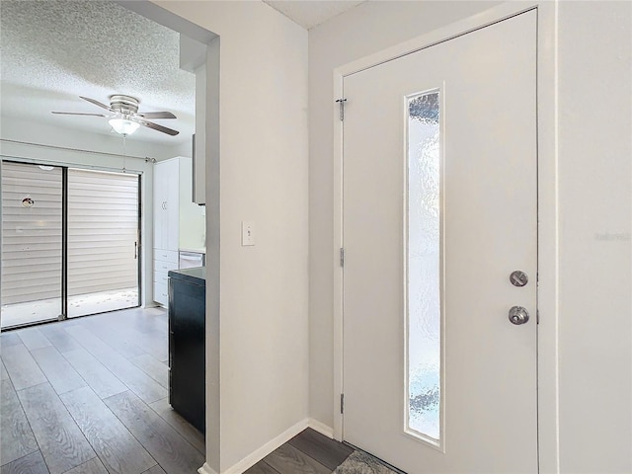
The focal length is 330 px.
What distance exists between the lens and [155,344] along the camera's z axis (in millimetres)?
3617

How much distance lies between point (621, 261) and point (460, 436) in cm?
98

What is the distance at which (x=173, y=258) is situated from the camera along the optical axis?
4.93 m

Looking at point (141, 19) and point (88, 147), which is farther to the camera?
point (88, 147)

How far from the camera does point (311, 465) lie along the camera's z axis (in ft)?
5.72

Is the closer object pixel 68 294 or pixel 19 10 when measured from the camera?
pixel 19 10

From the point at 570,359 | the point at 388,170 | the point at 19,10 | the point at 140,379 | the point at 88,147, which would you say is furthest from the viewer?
the point at 88,147

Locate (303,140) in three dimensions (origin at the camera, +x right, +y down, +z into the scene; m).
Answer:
(-0.08, -0.60, 2.04)

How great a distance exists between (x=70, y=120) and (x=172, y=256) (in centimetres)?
214

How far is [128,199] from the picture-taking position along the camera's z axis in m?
5.26

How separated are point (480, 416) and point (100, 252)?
211 inches

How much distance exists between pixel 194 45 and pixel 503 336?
7.94 ft

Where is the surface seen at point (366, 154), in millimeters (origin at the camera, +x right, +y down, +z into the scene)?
(275, -446, 1780)

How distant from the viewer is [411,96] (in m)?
1.61

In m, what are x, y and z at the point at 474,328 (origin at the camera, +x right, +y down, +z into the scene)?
(0.70, 0.41, 1.46)

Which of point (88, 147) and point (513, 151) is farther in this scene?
point (88, 147)

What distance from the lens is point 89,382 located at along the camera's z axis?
107 inches

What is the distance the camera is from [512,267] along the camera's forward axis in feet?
4.47

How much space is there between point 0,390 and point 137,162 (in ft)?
11.6

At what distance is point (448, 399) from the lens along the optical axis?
60.2 inches

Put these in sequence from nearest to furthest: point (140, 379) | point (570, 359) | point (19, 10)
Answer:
point (570, 359) < point (19, 10) < point (140, 379)

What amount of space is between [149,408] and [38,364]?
163 cm

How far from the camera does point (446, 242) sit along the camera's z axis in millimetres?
1521
